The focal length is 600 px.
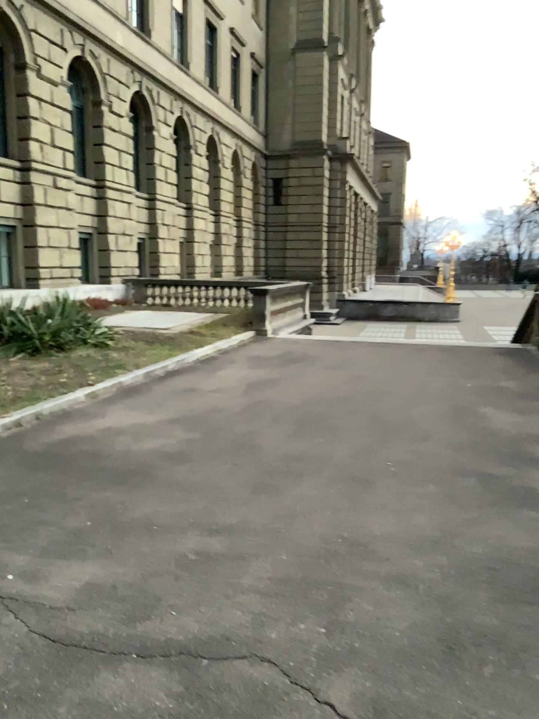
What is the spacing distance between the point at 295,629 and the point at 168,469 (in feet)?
6.83

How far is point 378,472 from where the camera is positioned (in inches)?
182

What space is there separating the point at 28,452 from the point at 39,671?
2763 millimetres

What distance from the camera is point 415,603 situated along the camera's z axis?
9.27 feet

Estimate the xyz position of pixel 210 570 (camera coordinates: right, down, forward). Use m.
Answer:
(-0.29, 1.11, 3.04)

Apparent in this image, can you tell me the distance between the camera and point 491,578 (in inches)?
121

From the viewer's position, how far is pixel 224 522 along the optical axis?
11.8 feet

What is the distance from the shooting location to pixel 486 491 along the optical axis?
428 cm

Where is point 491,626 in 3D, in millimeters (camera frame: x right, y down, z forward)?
(999, 1231, 2680)

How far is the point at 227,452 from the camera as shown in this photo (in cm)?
492

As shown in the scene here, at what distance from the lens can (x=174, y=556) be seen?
317 cm

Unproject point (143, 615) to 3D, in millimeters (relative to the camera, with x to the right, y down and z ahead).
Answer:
(-553, 1163, 2639)

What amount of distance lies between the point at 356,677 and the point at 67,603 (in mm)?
1311

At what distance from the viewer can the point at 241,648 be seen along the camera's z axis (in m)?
2.45

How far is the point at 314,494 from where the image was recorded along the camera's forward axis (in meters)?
4.13

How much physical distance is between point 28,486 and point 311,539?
6.54 ft
